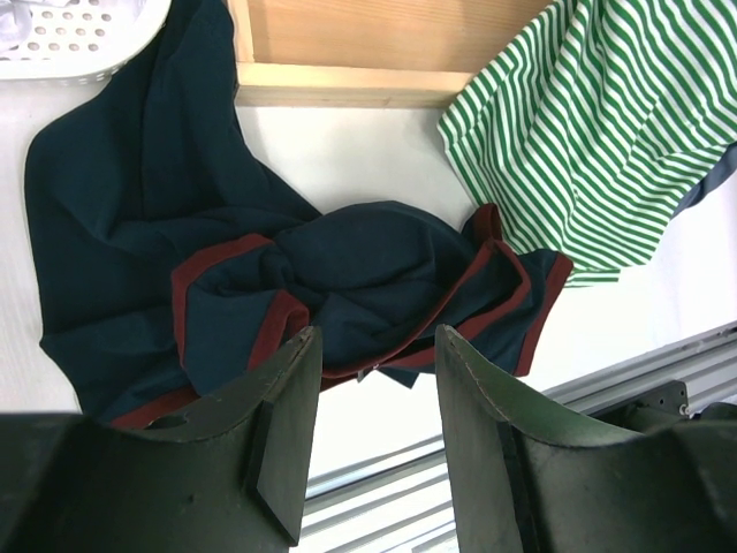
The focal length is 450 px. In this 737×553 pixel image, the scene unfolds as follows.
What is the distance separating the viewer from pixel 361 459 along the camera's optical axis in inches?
16.35

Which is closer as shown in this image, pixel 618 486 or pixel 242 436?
pixel 618 486

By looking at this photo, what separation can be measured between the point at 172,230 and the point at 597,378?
48.6 cm

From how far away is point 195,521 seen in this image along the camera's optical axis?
5.8 centimetres

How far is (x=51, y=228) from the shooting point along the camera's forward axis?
1.021ft

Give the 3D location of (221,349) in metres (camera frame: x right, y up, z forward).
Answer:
(-0.098, -0.046, 0.287)

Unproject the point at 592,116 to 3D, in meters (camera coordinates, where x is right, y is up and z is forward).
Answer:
(0.193, 0.142, 0.394)

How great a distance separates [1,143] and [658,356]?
2.311 feet

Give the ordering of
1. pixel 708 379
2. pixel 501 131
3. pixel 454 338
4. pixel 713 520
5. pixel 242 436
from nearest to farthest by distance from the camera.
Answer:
pixel 713 520
pixel 242 436
pixel 454 338
pixel 501 131
pixel 708 379

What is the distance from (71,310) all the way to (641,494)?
37.1cm

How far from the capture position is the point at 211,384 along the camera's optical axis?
1.000ft

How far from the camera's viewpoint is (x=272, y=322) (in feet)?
0.915

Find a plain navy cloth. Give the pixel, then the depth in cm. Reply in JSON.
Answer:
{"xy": [128, 196], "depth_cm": 31.3}

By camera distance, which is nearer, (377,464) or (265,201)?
(265,201)

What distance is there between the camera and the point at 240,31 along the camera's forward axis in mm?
313

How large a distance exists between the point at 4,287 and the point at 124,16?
0.211 meters

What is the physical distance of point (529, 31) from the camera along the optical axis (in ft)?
1.236

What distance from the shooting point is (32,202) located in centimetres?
30.5
